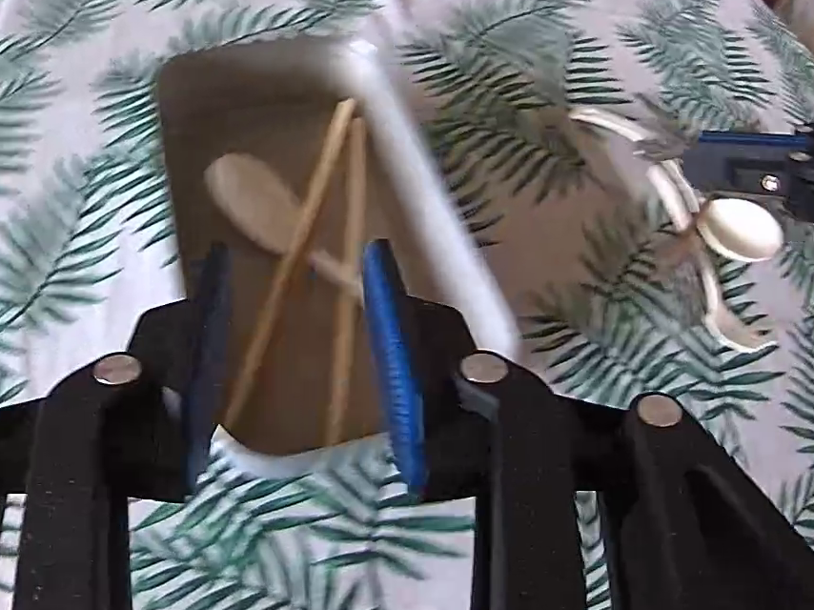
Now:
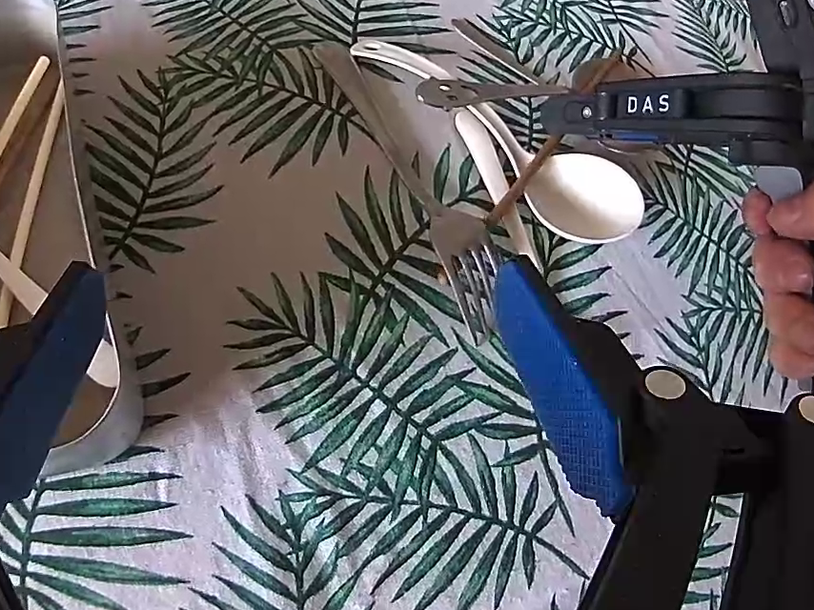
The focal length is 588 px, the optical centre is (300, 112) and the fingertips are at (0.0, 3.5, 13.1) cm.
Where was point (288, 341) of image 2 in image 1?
[565, 331]
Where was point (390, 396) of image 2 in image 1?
[633, 369]
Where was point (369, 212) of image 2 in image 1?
[603, 237]
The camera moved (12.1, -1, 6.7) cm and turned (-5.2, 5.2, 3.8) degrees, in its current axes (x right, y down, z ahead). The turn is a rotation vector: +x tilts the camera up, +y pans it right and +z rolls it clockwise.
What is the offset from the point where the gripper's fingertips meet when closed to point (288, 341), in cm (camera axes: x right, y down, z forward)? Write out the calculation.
In image 1: (565, 331)
Lens distortion: too large to triangulate
Depth ≈ 21.5 cm
Right of the camera ≈ -0.5 cm
Down from the camera ≈ 8.9 cm
Offset = (right, down, depth) - fingertips = (-0.5, 8.9, 21.5) - (0.0, 3.5, 13.1) = (-0.5, 5.4, 8.4) cm
Between the fingers? no
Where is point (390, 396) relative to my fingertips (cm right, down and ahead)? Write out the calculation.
In image 1: (633, 369)
Lens distortion: too large to triangulate
Depth ≈ 20.4 cm
Right of the camera ≈ 3.4 cm
Down from the camera ≈ 10.8 cm
Offset = (right, down, depth) - fingertips = (3.4, 10.8, 20.4) - (0.0, 3.5, 13.1) = (3.4, 7.3, 7.3) cm
Between the fingers? no
